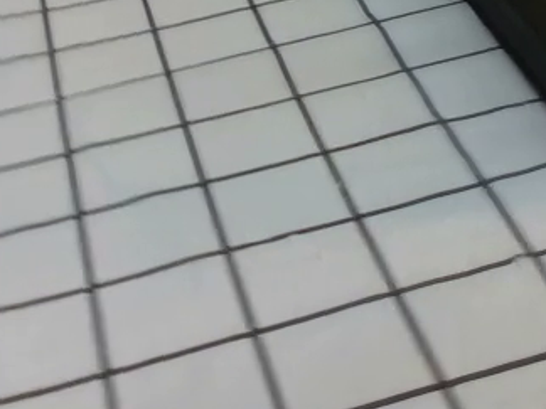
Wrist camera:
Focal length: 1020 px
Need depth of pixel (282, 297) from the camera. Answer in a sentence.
Seen from the camera, pixel (282, 297) lies at a depth of 325 mm.
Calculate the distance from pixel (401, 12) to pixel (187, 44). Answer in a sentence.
The direct distance between pixel (401, 12) and pixel (187, 44) works out to 94 mm.
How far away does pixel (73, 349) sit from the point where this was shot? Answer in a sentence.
The camera is separated from pixel (73, 349) by 319 mm.
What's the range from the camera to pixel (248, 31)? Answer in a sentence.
From where the picture was taken, pixel (248, 31) is about 446 mm away.
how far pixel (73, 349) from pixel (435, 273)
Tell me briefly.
Straight-line distance, pixel (73, 349) to pixel (435, 273): 115 mm.
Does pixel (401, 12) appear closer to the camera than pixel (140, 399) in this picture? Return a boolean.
False
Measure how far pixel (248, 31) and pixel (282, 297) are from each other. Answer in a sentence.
The distance of pixel (248, 31) from pixel (282, 297) is about 161 mm.
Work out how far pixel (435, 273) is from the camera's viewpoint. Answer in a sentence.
Pixel (435, 273) has a depth from the camera of 325 mm.
